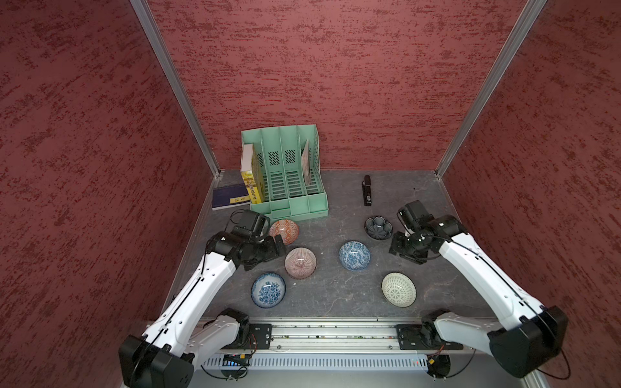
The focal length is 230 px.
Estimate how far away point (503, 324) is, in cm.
42.9
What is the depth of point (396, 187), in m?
1.17
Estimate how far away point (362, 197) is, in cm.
112.6
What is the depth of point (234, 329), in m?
0.62
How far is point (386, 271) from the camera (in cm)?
90.2
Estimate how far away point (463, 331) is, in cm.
54.9
